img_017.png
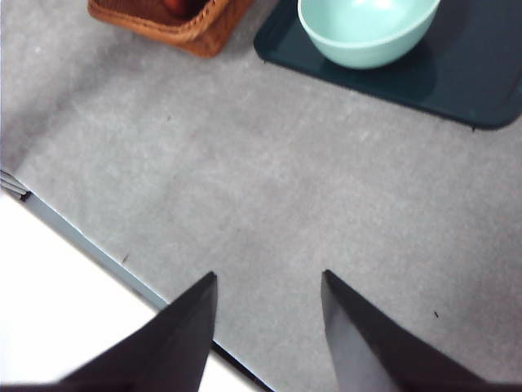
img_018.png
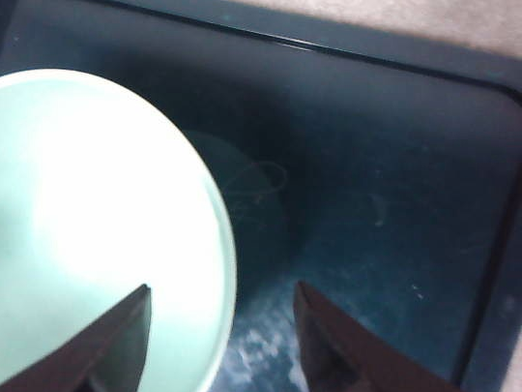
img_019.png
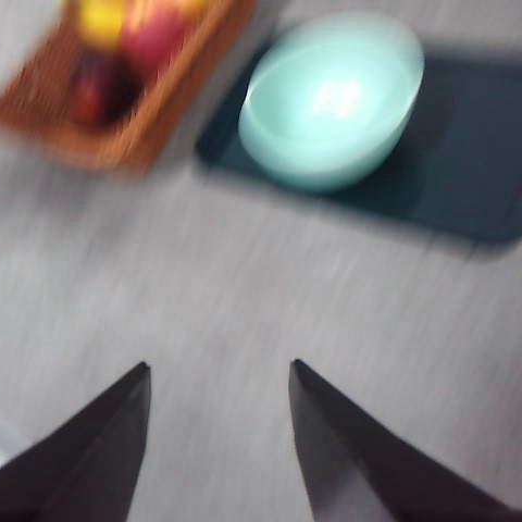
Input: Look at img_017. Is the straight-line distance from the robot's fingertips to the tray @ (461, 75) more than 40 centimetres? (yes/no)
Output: no
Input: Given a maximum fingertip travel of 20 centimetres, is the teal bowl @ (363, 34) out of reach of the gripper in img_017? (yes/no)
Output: yes
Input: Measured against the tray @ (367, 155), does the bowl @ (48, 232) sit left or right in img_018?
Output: left
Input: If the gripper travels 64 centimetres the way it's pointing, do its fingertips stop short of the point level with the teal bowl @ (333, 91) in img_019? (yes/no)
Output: no
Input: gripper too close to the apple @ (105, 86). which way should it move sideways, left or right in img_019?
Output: right
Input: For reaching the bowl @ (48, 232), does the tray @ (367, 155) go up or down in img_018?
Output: down
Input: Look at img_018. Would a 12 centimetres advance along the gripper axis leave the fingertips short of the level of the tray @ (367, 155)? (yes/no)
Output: no
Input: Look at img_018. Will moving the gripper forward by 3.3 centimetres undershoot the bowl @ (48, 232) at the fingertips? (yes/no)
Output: yes
